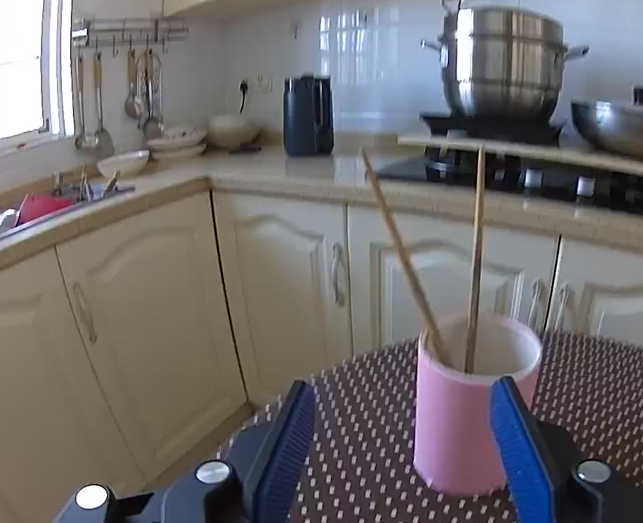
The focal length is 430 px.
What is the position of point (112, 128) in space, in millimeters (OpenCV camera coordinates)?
(-767, -472, 1356)

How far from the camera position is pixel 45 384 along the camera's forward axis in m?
0.753

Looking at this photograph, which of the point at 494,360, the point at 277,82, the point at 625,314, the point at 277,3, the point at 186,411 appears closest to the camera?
the point at 494,360

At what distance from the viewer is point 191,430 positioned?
1145 millimetres

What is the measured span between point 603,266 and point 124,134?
1.513 metres

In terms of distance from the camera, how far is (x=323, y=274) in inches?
37.78

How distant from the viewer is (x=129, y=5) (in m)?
1.251

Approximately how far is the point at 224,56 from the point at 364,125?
737 mm

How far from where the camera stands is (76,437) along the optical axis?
2.695 feet

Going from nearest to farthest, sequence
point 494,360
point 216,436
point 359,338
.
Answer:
point 494,360
point 359,338
point 216,436

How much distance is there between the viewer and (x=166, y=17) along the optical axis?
1385 mm

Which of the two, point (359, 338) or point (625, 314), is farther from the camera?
point (359, 338)

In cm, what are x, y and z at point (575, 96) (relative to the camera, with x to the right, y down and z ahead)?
(69.2, -48.3, 98.8)

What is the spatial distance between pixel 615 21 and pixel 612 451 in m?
1.147

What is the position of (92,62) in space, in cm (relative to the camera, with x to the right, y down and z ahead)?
(-82.3, -68.0, 121.7)

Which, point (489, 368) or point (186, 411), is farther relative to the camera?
point (186, 411)

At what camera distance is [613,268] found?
0.580 m

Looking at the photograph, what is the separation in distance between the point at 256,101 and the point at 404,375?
151.8 cm

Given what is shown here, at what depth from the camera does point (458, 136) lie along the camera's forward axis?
83.5cm

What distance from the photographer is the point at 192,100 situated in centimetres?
160.0

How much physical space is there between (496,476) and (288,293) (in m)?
0.824

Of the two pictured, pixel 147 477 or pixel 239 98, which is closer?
pixel 147 477

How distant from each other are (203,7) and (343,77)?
59.4 cm
